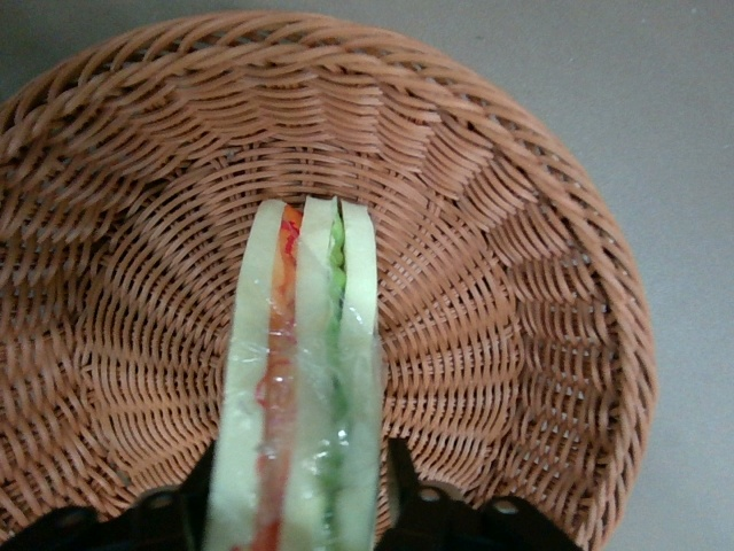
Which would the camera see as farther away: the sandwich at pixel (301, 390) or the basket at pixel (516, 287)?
The basket.
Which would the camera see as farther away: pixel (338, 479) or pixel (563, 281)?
Pixel (563, 281).
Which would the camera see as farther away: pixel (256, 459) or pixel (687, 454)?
Pixel (687, 454).
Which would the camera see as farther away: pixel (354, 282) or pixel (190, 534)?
Pixel (354, 282).
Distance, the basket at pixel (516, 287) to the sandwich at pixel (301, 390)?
11.0 centimeters.
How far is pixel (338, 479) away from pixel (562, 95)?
18.3 centimeters.
